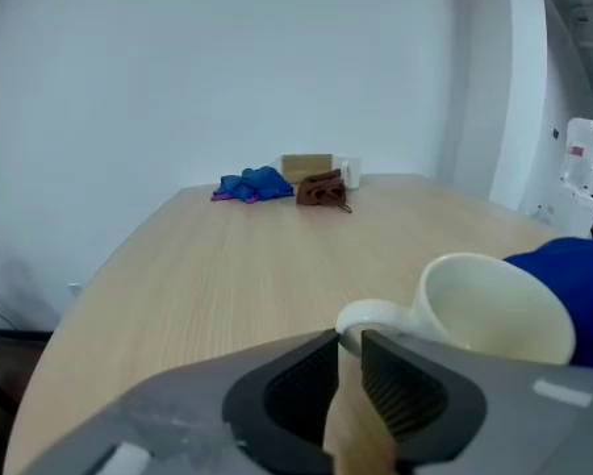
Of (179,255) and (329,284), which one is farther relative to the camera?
(179,255)

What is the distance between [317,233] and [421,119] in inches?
31.55

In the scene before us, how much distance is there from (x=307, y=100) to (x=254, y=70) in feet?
0.678

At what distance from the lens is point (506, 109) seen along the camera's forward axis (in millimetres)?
465

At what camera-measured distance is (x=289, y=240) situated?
0.316 meters

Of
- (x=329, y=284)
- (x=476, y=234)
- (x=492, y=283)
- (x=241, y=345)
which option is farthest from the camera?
(x=476, y=234)

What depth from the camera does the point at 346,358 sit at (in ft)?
0.474

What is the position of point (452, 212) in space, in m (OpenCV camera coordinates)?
(0.379, -0.059, 0.387)

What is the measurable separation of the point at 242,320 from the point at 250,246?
13.7 cm

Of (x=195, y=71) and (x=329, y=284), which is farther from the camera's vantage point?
(x=195, y=71)

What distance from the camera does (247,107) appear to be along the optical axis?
0.604 meters

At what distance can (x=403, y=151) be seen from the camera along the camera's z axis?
0.742m

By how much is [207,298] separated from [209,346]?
0.212ft

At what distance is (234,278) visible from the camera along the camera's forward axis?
244mm

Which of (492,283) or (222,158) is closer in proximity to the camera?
(492,283)

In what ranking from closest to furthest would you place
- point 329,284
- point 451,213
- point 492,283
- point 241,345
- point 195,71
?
point 492,283 < point 241,345 < point 329,284 < point 451,213 < point 195,71

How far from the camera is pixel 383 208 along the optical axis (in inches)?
16.36

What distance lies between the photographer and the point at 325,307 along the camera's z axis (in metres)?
0.193

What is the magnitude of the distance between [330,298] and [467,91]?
1.181 m

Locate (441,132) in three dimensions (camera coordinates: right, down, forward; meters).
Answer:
(0.673, -0.513, 0.713)

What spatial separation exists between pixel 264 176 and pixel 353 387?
0.479m

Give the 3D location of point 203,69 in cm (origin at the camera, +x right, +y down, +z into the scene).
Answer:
(-33.4, -53.5, 52.2)

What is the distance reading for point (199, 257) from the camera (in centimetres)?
28.9
